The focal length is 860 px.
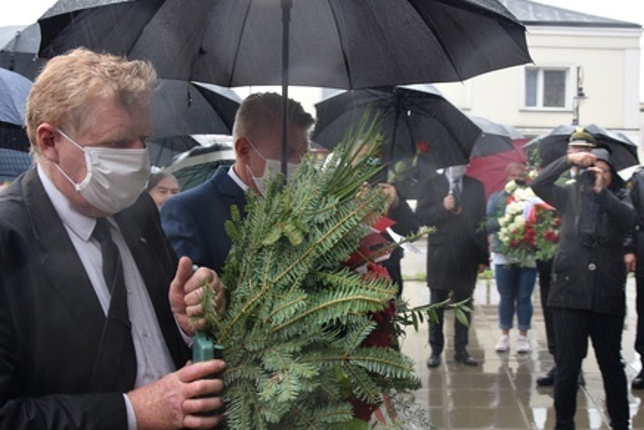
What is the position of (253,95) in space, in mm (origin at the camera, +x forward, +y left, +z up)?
(3154, 246, 431)

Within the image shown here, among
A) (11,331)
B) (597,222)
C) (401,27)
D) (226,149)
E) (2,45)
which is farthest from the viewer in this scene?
(226,149)

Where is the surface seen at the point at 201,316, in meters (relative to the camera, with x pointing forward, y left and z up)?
(2.03, 0.28, -0.24)

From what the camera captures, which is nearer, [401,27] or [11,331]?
[11,331]

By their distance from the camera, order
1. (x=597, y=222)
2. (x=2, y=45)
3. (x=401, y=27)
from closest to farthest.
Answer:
(x=401, y=27), (x=597, y=222), (x=2, y=45)

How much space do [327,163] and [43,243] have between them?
27.2 inches

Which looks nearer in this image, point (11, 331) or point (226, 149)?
point (11, 331)

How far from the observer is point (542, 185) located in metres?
6.01

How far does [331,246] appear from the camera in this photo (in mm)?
1979

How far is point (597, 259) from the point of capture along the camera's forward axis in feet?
18.7

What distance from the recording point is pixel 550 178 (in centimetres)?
598

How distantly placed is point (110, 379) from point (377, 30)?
205cm

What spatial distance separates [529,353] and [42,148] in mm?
7810

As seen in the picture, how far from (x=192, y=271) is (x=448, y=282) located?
21.5ft

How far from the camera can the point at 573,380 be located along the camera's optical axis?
227 inches

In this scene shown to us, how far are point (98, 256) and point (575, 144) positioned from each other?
4360 millimetres

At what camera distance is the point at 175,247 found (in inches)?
118

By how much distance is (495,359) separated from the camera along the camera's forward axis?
29.2 feet

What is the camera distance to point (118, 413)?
1.91m

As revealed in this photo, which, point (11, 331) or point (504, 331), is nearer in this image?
point (11, 331)

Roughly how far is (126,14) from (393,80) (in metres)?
1.23

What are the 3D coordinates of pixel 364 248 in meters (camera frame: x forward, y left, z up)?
(2.20, -0.11, -0.09)

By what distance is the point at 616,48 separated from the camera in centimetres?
3454
